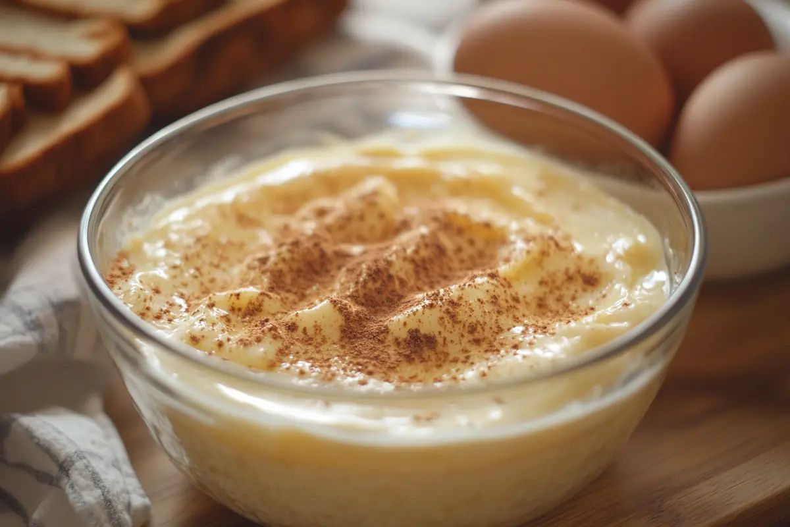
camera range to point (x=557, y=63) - 14.3 in
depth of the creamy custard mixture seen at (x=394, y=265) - 11.8 in
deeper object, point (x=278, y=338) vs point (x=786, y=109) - Point (x=786, y=109)
